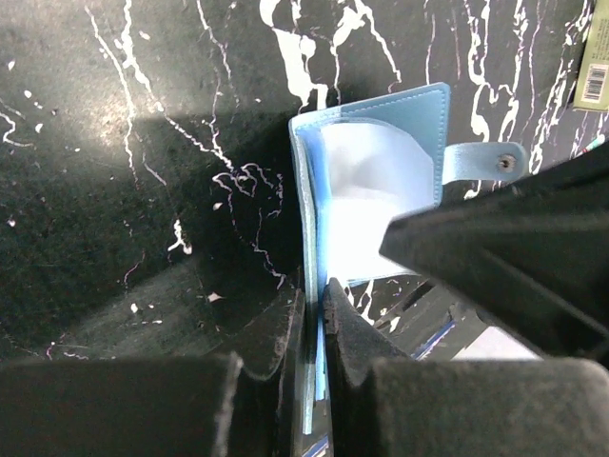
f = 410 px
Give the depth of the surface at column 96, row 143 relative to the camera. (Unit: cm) About 13.0 cm.
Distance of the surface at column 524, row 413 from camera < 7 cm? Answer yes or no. Yes.
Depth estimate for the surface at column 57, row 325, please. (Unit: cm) About 14.3 cm.
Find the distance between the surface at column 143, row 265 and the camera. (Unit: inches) About 6.1 in.
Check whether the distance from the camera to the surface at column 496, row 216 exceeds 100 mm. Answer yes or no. Yes.
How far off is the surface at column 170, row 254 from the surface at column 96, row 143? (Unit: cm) About 5.0 cm.
